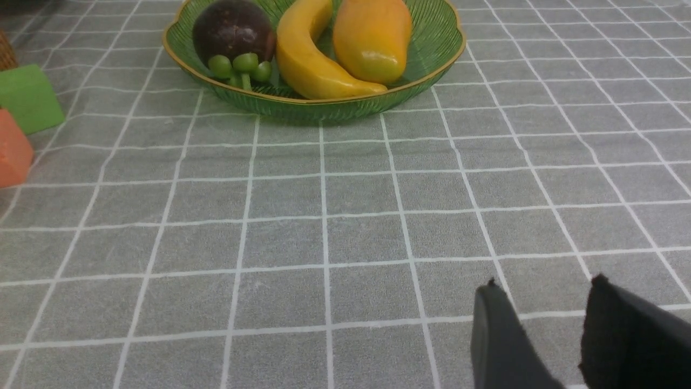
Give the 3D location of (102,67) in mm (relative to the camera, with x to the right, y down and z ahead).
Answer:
(-220, -118, 427)

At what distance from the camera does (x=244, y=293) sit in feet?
0.837

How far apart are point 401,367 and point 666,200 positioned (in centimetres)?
21.0

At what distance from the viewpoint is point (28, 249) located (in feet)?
0.904

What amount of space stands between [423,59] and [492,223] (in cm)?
19.6

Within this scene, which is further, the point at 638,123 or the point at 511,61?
the point at 511,61

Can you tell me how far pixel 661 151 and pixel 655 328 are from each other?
1.013ft

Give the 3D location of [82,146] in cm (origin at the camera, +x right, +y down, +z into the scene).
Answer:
(-19.1, -4.0, 34.5)

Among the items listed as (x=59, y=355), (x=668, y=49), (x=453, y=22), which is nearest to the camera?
(x=59, y=355)

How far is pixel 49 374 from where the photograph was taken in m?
0.222

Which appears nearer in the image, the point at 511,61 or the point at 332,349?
the point at 332,349

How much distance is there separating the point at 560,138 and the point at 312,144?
0.591 feet

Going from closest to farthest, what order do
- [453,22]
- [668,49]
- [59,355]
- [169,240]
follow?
[59,355]
[169,240]
[453,22]
[668,49]

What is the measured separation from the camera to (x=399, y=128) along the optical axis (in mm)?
366

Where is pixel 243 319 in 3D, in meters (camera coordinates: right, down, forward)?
(-0.056, 0.058, 0.244)

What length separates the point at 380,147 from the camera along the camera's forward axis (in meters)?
0.349

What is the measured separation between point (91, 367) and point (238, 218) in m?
0.109

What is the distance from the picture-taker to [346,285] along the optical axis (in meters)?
0.260

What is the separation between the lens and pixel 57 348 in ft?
0.759

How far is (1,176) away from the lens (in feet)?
1.005

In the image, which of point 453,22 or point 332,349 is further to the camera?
point 453,22

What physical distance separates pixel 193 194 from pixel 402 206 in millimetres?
132

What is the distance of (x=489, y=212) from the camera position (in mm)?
301
